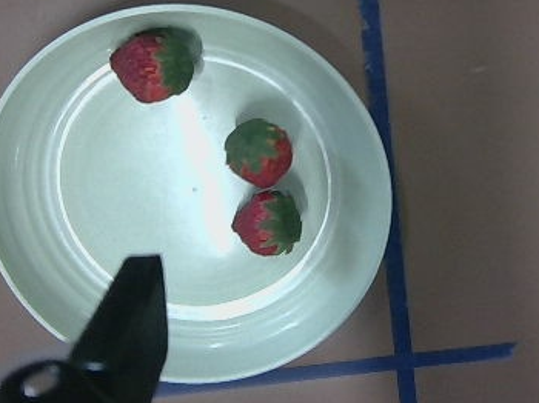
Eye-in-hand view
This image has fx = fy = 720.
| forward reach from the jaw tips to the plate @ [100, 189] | 0.193 metres |
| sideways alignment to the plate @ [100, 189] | left: 0.130 metres |
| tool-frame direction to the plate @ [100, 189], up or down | down |
